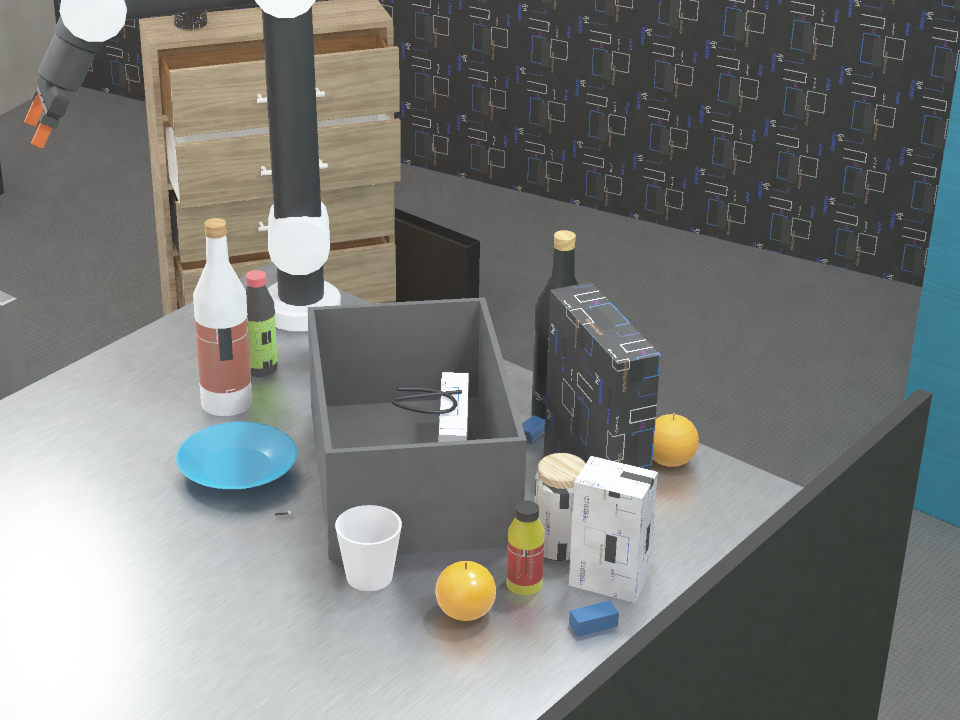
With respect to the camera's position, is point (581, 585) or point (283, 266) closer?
point (581, 585)

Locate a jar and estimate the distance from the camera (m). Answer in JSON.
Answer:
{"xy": [557, 501], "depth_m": 2.397}

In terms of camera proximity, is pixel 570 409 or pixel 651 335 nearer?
pixel 570 409

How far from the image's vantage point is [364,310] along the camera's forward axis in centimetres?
268.6

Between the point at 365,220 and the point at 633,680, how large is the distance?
2478mm

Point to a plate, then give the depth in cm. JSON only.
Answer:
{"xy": [236, 455], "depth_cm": 264.6}

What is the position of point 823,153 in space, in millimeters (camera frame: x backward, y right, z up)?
(-4883, 907, 545)

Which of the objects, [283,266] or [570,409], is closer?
[570,409]

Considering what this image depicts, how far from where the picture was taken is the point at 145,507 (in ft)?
8.337

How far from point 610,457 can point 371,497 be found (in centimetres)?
31.5

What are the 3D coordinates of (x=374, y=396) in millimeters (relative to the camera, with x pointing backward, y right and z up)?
(-2765, -158, -55)

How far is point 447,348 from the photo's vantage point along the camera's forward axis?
273.9 centimetres

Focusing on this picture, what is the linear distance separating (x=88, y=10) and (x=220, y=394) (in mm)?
593

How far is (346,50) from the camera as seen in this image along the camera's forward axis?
4.207m

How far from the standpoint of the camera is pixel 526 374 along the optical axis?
285.5cm

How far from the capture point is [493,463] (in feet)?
7.887

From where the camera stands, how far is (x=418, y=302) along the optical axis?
8.850 feet

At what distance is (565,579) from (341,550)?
29.6cm

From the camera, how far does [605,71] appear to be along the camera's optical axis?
16.644 ft
